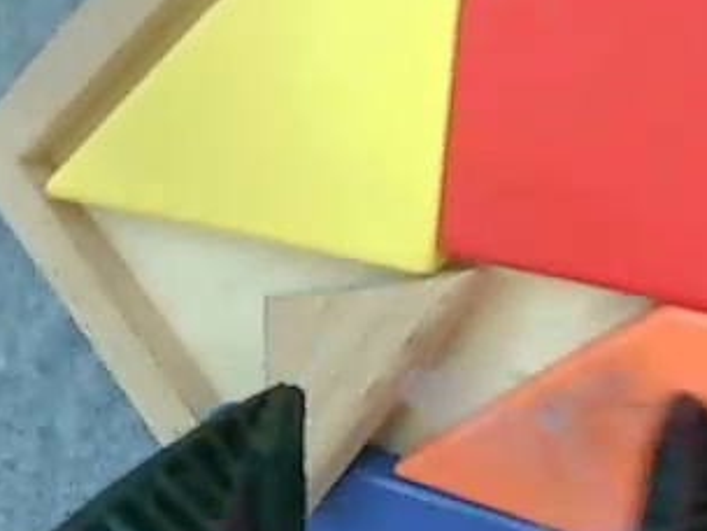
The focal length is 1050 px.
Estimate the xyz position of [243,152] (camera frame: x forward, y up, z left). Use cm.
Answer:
(15.3, 1.7, 1.6)

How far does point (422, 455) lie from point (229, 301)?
0.041 meters

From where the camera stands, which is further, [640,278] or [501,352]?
[501,352]

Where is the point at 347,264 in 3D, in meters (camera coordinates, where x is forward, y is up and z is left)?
(0.159, 0.000, 0.001)

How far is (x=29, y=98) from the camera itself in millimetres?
169

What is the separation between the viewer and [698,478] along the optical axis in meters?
0.106

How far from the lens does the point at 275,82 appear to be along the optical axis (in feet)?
0.484

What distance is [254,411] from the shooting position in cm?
12.1

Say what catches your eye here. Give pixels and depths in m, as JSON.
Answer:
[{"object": "wood-coloured triangle", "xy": [361, 338], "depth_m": 0.154}, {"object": "red triangle", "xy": [652, 129], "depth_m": 0.125}]

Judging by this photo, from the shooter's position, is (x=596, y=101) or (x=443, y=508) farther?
(x=443, y=508)

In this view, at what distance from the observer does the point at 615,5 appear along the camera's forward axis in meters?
0.123

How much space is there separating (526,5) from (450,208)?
0.093ft

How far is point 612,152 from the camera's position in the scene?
12.7 centimetres

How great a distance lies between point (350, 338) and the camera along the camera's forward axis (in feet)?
0.510

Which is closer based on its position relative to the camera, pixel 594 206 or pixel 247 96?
pixel 594 206

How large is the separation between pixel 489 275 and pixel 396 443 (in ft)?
0.099

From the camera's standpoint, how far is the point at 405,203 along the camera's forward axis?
0.143 meters

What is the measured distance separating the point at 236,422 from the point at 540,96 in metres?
0.054
